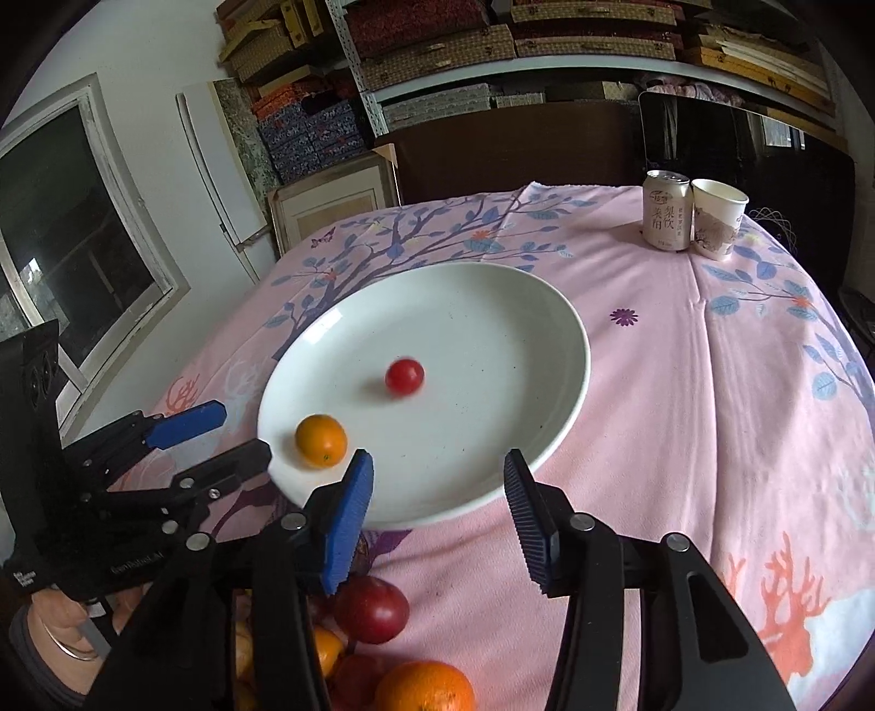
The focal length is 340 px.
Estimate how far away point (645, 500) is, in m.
0.158
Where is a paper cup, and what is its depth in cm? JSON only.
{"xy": [712, 223], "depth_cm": 25.6}
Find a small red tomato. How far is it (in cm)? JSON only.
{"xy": [405, 376], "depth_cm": 24.5}
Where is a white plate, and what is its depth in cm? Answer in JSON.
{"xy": [499, 344], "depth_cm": 26.9}
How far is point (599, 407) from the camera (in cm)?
21.1
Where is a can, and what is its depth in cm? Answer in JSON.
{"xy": [666, 191], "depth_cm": 26.9}
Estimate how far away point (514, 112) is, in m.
0.835
